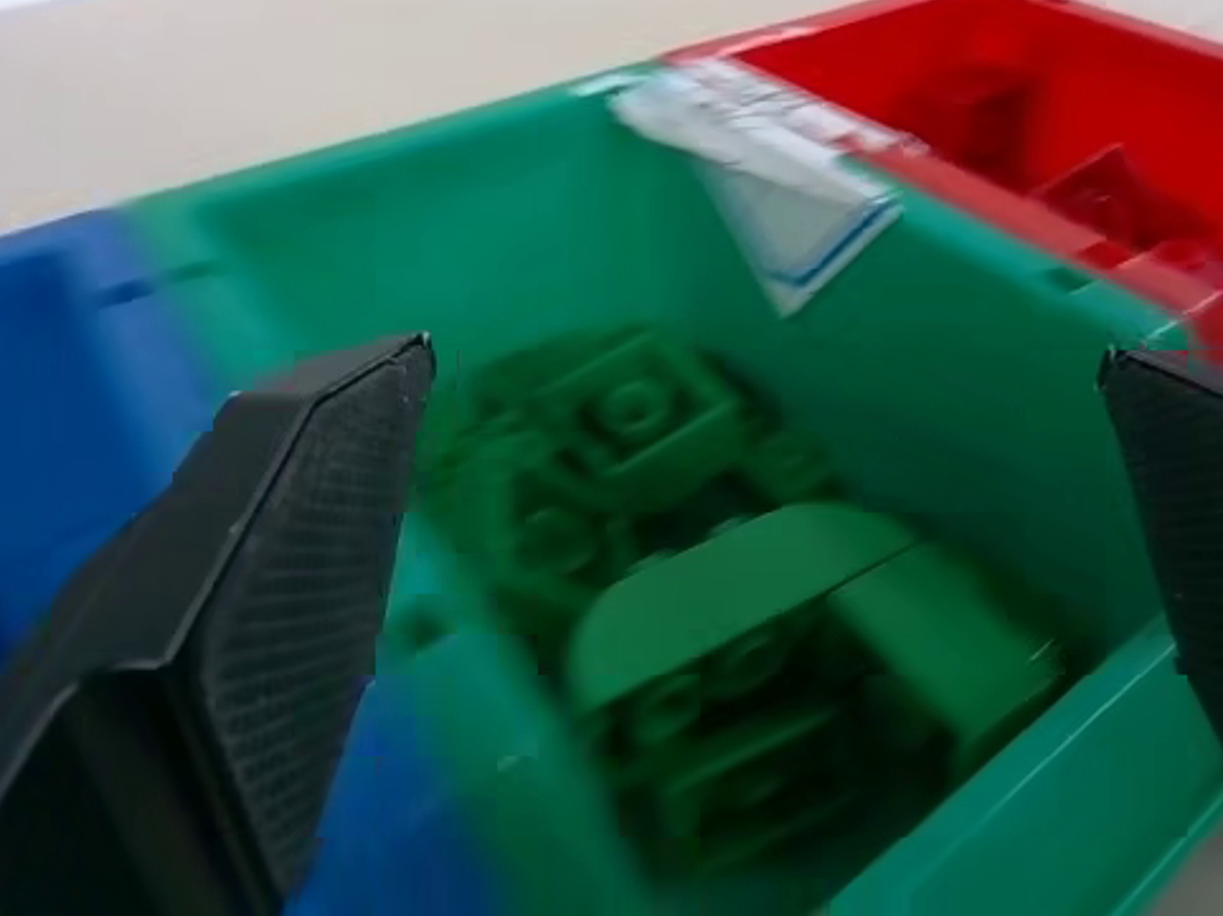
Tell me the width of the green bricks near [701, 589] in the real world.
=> 50 millimeters
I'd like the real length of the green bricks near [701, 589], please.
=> 71 millimeters
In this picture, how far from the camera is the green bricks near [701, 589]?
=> 173 millimeters
